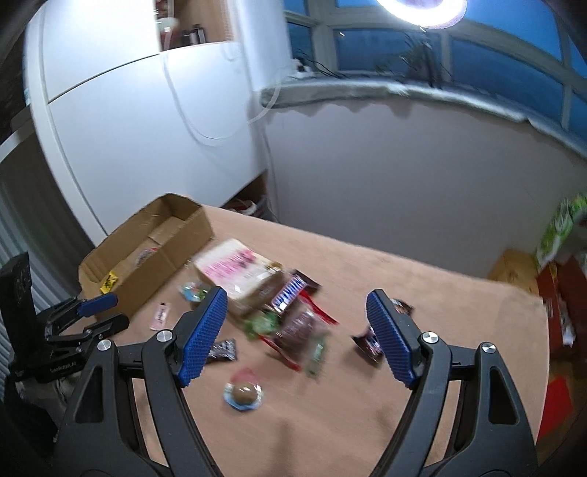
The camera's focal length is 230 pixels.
The distance between the lens and the round brown sweet at (243, 394) is 0.175 m.
In this photo, of the white cabinet at (146, 127) and the spot at pixel (463, 240), the more distant one is the spot at pixel (463, 240).
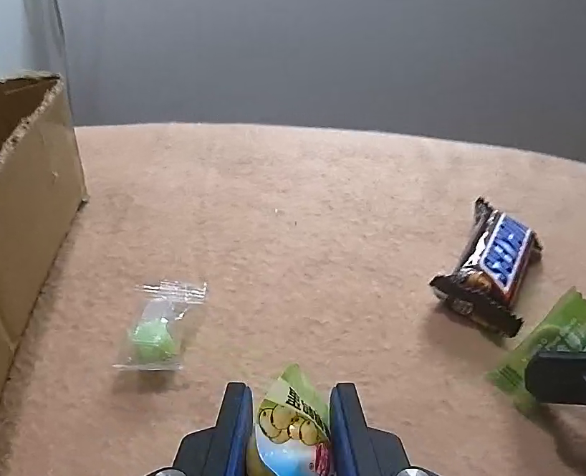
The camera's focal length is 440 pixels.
The distance between the lens and the spot at pixel (483, 150) is 0.275 m.
In this photo, of the spot at pixel (357, 374) and the jelly cup at (291, 444), the more distant one is the spot at pixel (357, 374).
